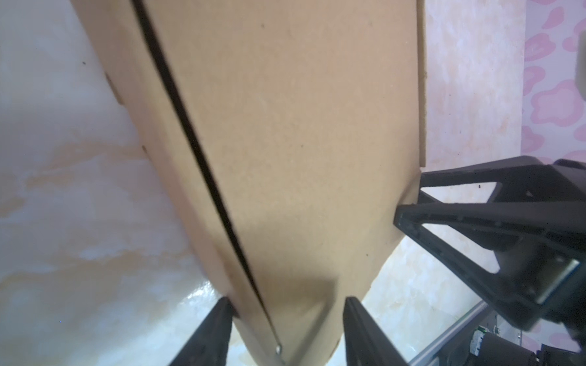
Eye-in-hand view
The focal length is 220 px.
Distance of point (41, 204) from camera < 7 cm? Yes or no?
No

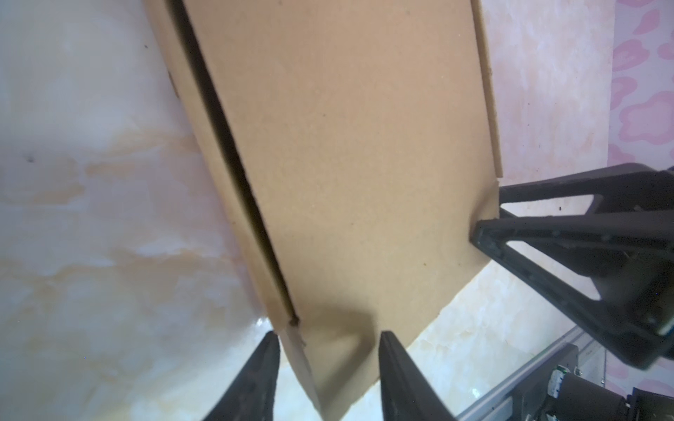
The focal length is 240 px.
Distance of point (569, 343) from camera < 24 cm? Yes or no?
No

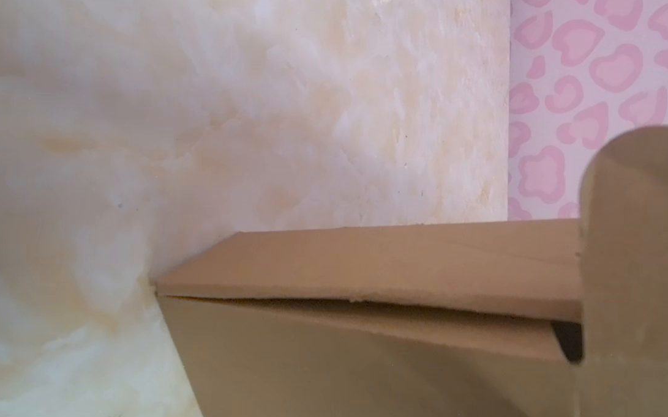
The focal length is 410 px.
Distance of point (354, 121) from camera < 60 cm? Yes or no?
Yes

